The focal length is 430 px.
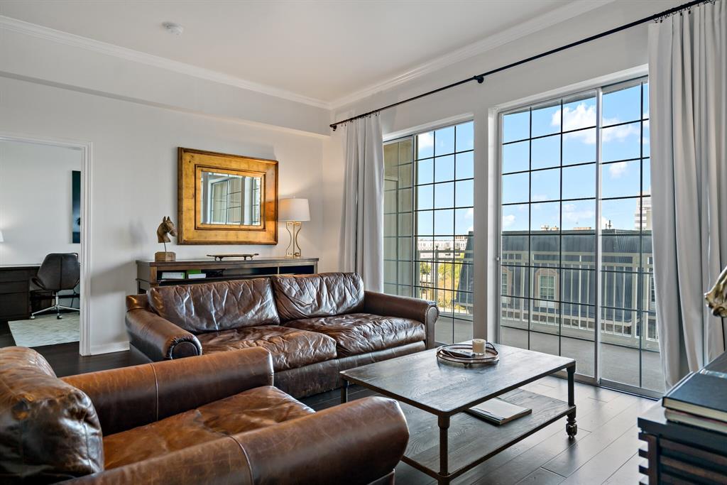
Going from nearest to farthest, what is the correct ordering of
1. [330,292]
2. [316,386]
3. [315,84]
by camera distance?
[316,386] < [330,292] < [315,84]

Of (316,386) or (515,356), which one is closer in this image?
(515,356)

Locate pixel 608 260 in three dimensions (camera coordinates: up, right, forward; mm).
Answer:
(-133, 1839, 3227)

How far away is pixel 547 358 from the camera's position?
2.42 m

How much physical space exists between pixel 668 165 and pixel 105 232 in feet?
15.3

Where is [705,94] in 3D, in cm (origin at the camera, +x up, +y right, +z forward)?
(90, 208, 261)

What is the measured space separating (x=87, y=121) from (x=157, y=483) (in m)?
4.17

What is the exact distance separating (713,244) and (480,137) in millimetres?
1972

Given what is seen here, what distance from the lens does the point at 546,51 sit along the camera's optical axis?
3.45 meters

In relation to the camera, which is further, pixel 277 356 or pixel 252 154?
pixel 252 154

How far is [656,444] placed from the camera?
70 centimetres

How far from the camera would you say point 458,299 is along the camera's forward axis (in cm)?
422

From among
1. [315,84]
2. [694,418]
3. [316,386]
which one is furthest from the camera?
[315,84]

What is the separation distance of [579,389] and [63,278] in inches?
249

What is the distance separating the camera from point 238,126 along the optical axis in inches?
198

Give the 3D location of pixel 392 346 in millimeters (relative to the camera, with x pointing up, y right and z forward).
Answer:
(-806, 228, 3314)

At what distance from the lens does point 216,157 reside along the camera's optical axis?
480 cm

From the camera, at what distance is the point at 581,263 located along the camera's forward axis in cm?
334

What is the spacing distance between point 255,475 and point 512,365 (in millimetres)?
1676

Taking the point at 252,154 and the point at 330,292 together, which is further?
the point at 252,154

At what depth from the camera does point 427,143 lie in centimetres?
462

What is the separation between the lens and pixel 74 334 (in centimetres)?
499

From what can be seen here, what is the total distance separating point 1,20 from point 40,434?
3993mm
